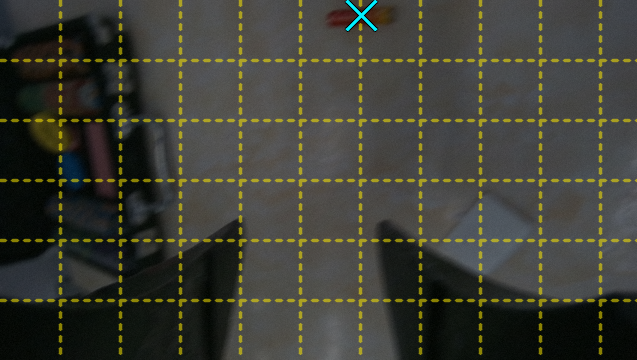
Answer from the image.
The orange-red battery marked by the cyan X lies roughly 14 centimeters from the fingertips.
